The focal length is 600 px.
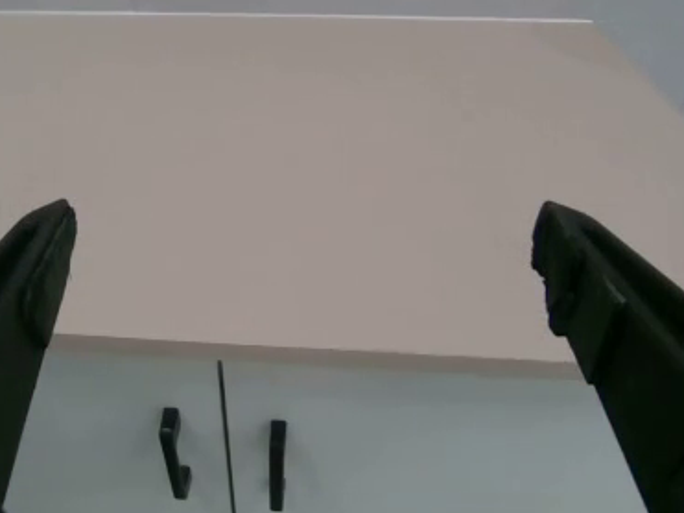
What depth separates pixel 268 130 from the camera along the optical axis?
0.54 metres

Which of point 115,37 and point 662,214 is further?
point 115,37

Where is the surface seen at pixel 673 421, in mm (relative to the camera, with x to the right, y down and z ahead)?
(44, 22, 87)

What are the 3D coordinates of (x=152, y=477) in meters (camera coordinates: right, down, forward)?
(-0.166, 0.191, 0.512)

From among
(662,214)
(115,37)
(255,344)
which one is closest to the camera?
(255,344)

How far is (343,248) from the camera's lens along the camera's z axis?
43.6 cm

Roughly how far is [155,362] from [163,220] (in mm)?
107

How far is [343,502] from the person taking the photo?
0.54 metres

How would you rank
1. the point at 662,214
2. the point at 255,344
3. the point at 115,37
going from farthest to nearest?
1. the point at 115,37
2. the point at 662,214
3. the point at 255,344

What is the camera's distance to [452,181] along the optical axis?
1.638ft

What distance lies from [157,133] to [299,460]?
30.6 centimetres

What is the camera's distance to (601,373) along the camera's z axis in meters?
0.11

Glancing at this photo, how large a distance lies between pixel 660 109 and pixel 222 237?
44.6cm

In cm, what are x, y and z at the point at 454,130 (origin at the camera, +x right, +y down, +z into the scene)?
(9.9, -11.5, 55.7)

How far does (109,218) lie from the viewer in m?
0.44

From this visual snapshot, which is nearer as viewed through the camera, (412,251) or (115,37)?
(412,251)

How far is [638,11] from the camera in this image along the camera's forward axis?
88.4 centimetres

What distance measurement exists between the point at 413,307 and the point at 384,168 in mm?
148

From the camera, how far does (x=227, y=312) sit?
15.29 inches

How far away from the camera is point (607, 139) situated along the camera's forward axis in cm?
56.3

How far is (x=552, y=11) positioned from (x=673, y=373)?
0.90 metres

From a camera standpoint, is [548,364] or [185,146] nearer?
[548,364]

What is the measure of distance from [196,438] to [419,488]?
0.19 meters
